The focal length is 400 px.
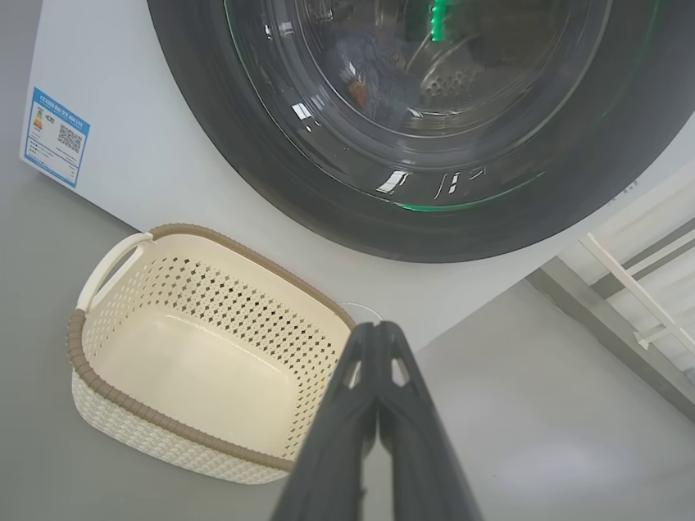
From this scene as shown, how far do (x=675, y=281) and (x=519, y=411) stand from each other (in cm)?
112.4

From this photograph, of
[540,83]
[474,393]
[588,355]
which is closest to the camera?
[540,83]

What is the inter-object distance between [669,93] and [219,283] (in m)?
0.506

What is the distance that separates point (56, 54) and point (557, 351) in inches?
53.83

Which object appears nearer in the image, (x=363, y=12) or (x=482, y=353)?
(x=363, y=12)

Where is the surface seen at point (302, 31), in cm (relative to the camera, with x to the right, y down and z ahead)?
(-4.4, -22.7, 39.7)

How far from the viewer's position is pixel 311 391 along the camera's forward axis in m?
0.532

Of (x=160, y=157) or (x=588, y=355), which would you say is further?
(x=588, y=355)

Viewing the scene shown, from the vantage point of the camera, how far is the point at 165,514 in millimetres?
402

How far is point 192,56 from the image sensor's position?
1.188 ft

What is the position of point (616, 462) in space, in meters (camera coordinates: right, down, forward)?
(0.750, 0.568, 1.015)

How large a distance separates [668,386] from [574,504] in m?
1.186

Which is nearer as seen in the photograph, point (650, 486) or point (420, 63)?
point (420, 63)

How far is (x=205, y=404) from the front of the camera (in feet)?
1.602

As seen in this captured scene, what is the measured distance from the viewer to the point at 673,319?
5.079 feet

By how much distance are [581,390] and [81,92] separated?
1360 mm

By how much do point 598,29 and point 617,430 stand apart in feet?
4.200

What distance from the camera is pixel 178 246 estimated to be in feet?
1.543

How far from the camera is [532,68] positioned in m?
0.355

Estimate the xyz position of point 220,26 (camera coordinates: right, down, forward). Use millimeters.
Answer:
(-109, -201, 350)

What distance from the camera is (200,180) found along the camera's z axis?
487 millimetres

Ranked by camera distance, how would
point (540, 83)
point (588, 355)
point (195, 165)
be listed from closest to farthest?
point (540, 83) < point (195, 165) < point (588, 355)

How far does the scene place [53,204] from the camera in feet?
1.772
